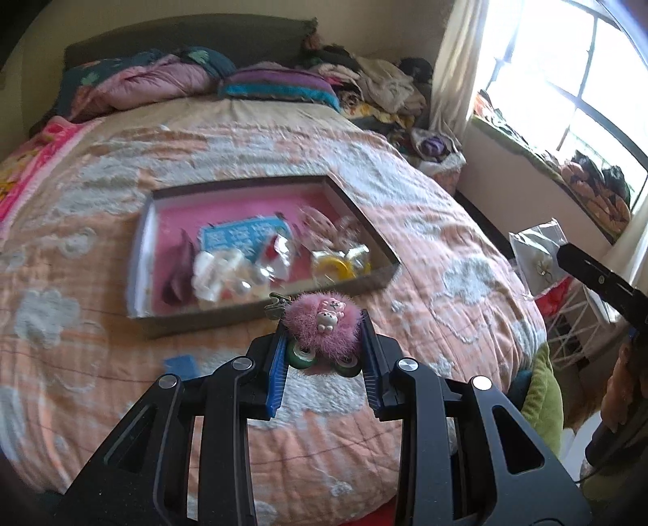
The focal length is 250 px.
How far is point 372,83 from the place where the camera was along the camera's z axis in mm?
1424

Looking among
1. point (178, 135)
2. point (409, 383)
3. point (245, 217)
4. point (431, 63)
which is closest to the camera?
point (409, 383)

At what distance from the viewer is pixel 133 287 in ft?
0.65

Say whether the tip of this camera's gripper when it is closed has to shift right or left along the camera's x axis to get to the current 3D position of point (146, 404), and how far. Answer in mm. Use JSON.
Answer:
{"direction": "left", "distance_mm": 53}

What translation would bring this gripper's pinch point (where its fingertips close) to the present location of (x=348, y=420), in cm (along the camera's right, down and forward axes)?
(2.3, 11.5, 6.4)

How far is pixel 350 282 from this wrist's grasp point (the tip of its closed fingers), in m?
0.14

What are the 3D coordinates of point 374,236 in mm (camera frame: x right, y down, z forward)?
(69, -30, 333)

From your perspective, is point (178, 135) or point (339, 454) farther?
point (178, 135)

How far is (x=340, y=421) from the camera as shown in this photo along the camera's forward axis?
193 millimetres

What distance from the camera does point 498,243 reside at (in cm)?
145.3

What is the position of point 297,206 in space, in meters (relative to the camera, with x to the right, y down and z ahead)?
(-0.042, -0.082, 0.394)

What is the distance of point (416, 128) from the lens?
1.51 metres

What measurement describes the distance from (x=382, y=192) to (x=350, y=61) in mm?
1647

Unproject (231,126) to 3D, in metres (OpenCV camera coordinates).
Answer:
(-0.266, -0.383, 0.618)

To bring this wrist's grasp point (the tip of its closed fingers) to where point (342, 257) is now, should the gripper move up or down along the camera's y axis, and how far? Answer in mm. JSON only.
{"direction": "up", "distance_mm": 35}

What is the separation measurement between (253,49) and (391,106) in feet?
3.71

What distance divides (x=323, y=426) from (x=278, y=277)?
0.17 metres

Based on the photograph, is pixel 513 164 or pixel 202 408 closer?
pixel 202 408

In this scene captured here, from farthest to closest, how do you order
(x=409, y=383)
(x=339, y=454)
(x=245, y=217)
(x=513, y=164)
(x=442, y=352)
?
(x=513, y=164), (x=245, y=217), (x=442, y=352), (x=339, y=454), (x=409, y=383)

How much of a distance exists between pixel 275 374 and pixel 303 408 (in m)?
0.15

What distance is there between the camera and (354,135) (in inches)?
29.23

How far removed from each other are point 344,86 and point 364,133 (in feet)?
3.15

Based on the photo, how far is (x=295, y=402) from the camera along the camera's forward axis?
0.20m

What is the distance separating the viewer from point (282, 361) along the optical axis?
3.42 inches

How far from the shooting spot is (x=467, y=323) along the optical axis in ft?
0.99

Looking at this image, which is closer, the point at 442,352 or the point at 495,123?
the point at 442,352

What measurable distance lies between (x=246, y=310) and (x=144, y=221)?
19.6cm
